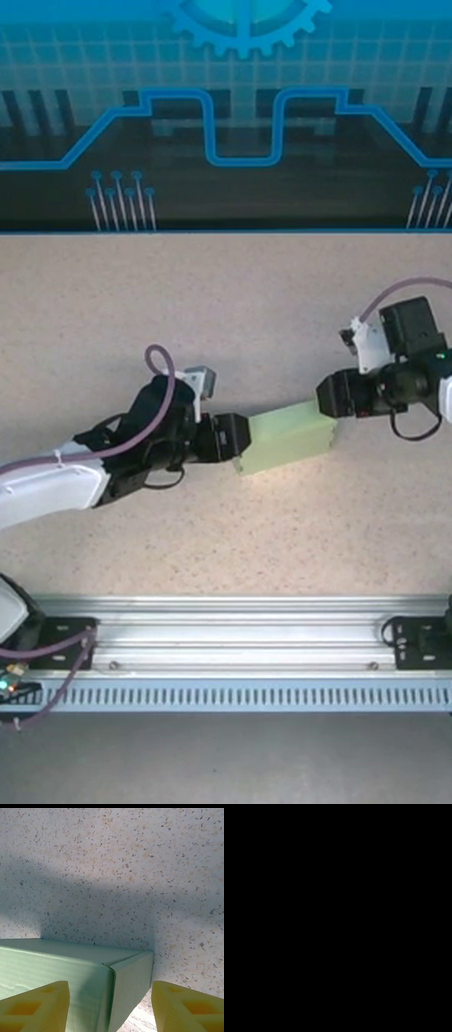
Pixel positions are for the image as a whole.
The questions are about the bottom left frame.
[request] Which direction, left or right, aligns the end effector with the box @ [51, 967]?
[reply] left
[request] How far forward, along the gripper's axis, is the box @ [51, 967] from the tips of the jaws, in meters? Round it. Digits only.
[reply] 0.02
